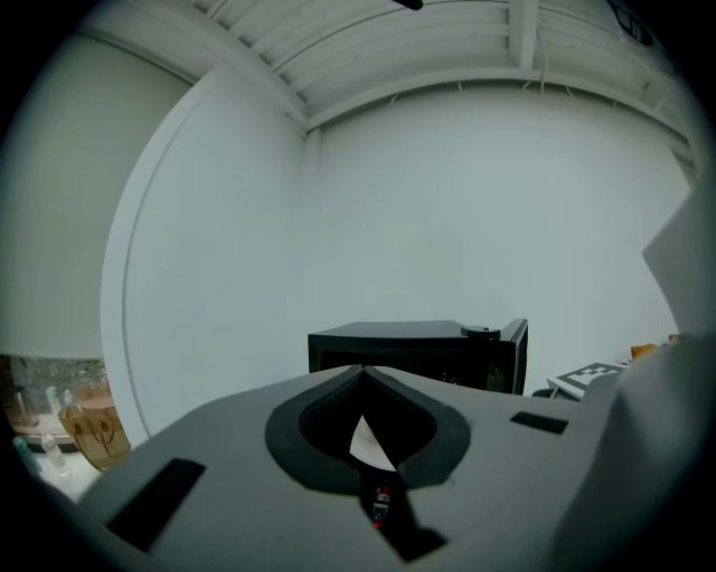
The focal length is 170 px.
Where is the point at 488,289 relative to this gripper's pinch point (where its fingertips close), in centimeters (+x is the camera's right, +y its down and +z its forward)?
(61.7, -2.6, 59.8)

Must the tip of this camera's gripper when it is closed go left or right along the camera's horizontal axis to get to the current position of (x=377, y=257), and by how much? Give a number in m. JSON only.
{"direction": "right", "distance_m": 0.089}

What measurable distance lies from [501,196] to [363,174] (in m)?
0.853

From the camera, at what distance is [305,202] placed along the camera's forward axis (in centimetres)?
113.6

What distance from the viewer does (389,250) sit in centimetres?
90.2

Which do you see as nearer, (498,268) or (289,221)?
(498,268)

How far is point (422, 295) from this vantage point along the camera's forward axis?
82.5cm

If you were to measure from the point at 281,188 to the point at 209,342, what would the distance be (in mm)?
1033

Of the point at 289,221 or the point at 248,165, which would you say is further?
the point at 289,221

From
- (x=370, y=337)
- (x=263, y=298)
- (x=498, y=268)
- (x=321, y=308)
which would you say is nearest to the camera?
(x=370, y=337)

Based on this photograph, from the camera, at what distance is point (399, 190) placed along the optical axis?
0.912m

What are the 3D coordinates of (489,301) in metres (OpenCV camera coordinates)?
(0.628, 0.082, 0.702)

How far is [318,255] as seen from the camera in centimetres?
106.4

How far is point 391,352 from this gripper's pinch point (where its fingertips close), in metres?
0.220

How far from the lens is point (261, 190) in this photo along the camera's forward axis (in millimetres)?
870

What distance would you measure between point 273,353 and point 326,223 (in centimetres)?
87.1

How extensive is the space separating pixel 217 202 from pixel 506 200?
1.494 m

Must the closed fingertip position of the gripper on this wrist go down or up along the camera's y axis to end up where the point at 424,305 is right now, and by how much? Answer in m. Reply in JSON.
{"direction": "down", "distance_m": 0.054}

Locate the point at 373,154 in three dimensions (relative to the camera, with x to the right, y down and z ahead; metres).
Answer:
(0.090, -0.903, 1.003)

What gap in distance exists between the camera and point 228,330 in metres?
0.678

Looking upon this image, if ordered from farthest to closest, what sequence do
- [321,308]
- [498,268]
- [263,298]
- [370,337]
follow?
[321,308], [263,298], [498,268], [370,337]

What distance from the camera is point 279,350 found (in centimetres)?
91.8

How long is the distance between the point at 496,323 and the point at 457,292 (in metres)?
0.253

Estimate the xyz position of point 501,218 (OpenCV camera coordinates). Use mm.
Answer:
(739, -345, 696)

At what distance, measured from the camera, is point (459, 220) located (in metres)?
0.781

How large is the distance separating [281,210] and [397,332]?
1.075m

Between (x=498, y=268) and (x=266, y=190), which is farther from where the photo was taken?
(x=266, y=190)
